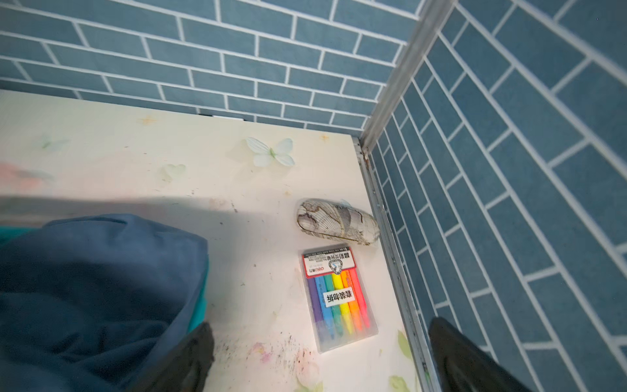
How long is a straight line from the fingertips to the highlighter pack at x=337, y=294, in cm?
Answer: 27.7 cm.
How long is a straight line from the fingertips to the patterned case at x=335, y=220, in cm?
Answer: 30.6 cm.
